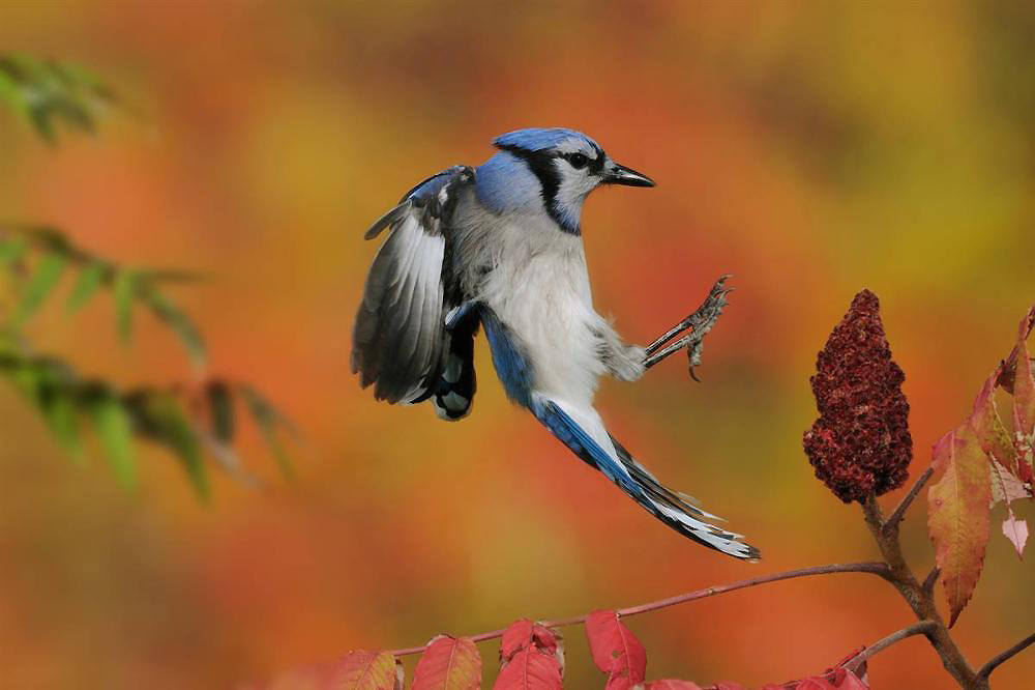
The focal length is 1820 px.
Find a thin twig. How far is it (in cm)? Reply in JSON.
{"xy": [695, 595], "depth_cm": 79.7}
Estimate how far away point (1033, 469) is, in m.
0.774
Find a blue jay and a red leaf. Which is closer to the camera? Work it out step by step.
Blue jay: at (516, 306), depth ~ 91.2 cm
Red leaf: at (958, 513), depth ~ 75.6 cm
Compare the depths: 75.6 < 91.2
Answer: red leaf
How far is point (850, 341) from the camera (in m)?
0.809
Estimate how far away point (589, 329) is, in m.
0.921
